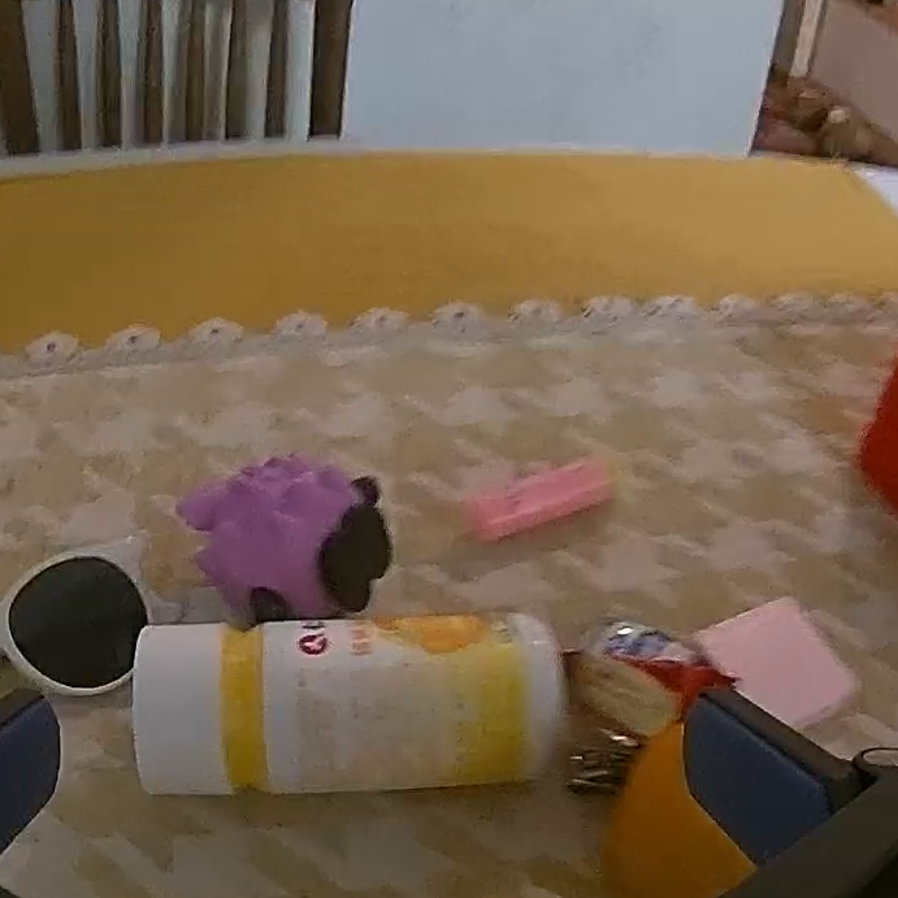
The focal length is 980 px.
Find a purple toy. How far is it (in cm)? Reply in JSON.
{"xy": [294, 530], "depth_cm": 26.8}
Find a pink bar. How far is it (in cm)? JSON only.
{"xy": [537, 498], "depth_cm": 32.2}
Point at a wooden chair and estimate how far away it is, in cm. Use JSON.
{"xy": [166, 37], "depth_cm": 106.0}
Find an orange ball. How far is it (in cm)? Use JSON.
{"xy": [664, 829], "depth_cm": 21.1}
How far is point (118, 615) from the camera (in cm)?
27.2
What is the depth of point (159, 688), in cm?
22.9
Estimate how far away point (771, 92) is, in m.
2.72
